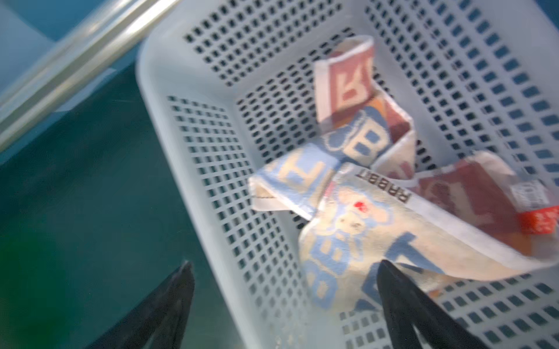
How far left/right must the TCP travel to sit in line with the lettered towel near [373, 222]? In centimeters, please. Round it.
Right: 9cm
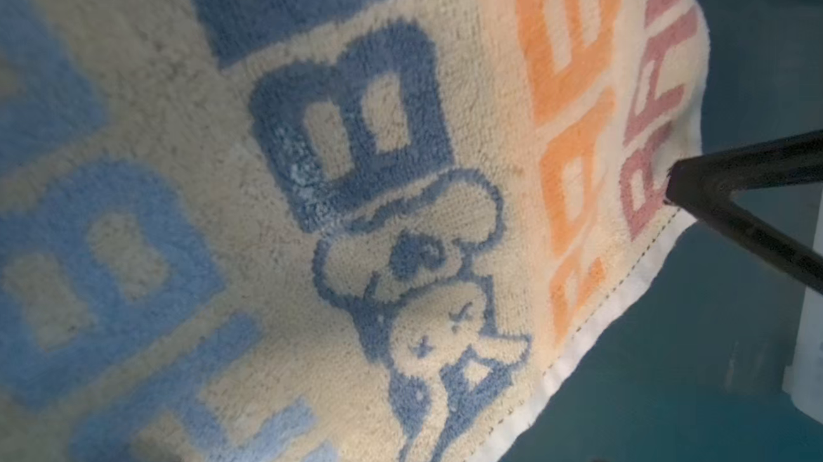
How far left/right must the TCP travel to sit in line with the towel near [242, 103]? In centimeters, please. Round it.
Left: 3cm
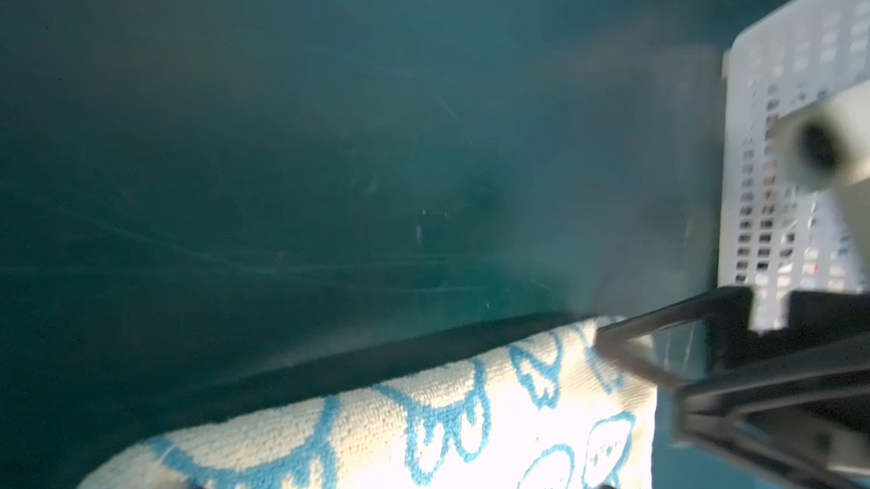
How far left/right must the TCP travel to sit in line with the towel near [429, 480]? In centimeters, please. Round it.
Right: 1cm
